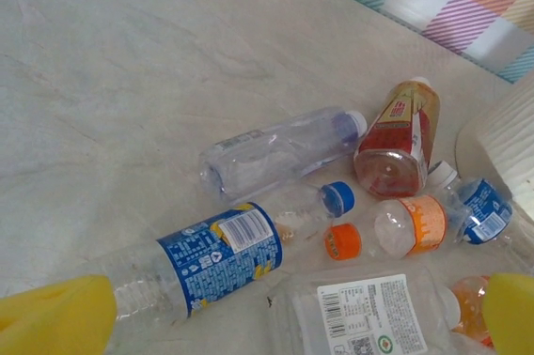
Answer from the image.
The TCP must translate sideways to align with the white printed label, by 5.4 centimetres right.
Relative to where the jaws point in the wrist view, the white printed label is 15.9 centimetres down.
